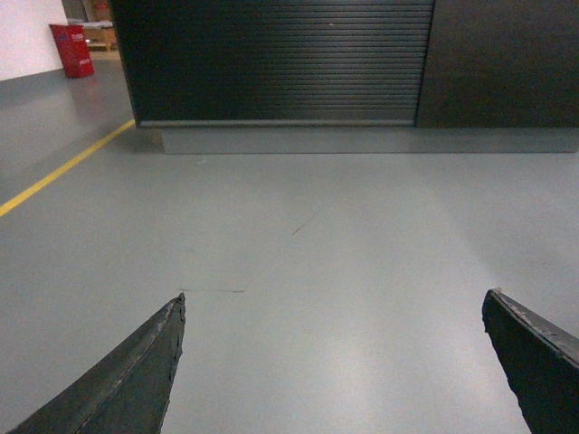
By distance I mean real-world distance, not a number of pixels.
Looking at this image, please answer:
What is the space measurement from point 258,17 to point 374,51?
50.4 cm

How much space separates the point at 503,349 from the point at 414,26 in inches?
67.04

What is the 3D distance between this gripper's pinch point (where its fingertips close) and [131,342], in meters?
0.050

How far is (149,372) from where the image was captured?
0.080 meters

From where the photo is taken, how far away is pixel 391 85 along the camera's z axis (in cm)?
161.2

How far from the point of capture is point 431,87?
1605 mm

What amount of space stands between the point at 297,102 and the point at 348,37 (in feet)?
1.116

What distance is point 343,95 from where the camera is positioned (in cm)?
163.3

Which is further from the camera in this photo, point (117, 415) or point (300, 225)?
point (300, 225)

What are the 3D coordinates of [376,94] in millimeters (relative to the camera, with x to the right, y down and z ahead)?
(358, -583, 1630)

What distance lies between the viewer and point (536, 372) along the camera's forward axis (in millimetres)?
80

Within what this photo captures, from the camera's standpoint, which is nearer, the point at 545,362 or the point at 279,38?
the point at 545,362

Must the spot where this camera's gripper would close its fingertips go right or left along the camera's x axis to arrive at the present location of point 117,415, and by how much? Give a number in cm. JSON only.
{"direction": "left", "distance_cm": 4.3}

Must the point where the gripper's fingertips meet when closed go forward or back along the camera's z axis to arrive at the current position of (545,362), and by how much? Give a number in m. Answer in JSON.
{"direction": "back", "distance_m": 0.025}

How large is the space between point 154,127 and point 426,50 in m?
1.260

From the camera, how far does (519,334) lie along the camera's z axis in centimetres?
8.3

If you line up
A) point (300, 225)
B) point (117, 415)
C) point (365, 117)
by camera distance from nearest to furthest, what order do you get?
point (117, 415) < point (300, 225) < point (365, 117)

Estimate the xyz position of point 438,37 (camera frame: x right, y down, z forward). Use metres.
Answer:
(0.587, -0.778, 1.511)

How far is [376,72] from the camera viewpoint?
5.208 feet

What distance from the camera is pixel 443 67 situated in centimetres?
156.6

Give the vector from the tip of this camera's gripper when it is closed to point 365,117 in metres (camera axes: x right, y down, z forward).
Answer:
(0.310, -0.519, 1.579)

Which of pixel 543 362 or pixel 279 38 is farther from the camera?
pixel 279 38

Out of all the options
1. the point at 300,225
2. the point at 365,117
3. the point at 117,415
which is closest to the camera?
the point at 117,415

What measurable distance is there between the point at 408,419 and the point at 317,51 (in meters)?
1.407

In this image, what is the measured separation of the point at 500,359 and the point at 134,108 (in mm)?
1843

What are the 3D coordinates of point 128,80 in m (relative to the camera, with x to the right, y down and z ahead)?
(-0.728, -0.627, 1.584)

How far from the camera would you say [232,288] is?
3.252ft
